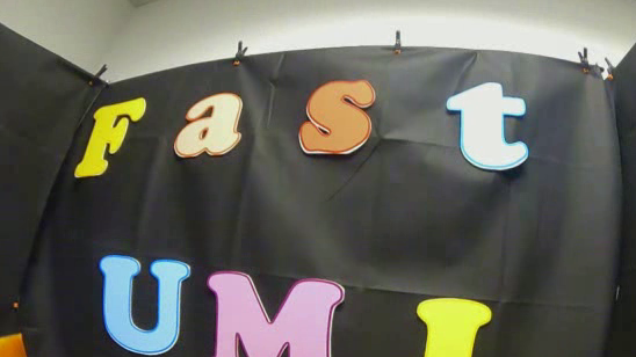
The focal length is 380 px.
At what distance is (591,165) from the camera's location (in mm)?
733

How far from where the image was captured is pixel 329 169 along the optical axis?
945mm

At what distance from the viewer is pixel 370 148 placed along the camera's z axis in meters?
0.936

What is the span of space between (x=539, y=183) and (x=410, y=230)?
1.112 feet

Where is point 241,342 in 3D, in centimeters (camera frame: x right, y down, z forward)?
(-20.3, 43.8, 81.2)

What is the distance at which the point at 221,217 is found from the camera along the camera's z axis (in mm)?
969

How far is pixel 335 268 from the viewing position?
82.2cm

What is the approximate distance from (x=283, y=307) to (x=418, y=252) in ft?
1.140

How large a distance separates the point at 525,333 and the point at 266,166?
788mm

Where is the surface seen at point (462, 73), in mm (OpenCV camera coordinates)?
(395, -365, 988)

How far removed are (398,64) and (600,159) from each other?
646mm

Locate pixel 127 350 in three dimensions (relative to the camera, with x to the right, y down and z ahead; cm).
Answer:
(-60.2, 52.3, 89.1)

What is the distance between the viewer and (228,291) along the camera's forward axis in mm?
874

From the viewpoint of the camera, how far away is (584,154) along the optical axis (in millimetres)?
753

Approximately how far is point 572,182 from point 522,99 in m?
0.307

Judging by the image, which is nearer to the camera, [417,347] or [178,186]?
[417,347]

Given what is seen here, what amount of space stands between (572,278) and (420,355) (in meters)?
0.396

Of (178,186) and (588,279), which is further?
(178,186)

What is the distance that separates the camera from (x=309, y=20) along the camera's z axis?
136.3 centimetres

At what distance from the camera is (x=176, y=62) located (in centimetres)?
145.5

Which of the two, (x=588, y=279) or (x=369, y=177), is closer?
(x=588, y=279)
